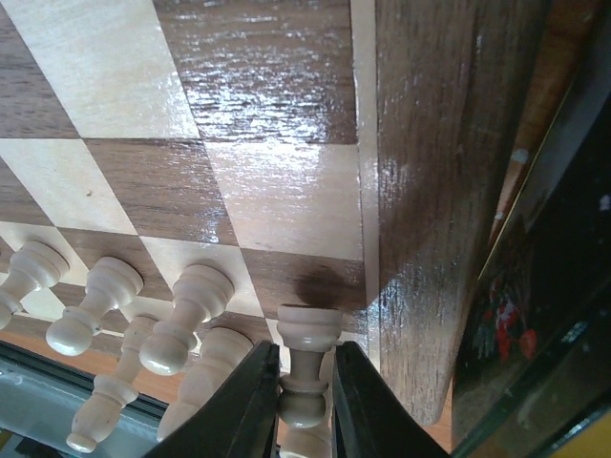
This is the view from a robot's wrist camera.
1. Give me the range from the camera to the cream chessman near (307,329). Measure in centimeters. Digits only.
8.7
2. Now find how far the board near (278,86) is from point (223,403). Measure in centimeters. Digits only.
5.3
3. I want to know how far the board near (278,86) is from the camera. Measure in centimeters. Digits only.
6.1
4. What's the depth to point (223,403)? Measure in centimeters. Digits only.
6.1
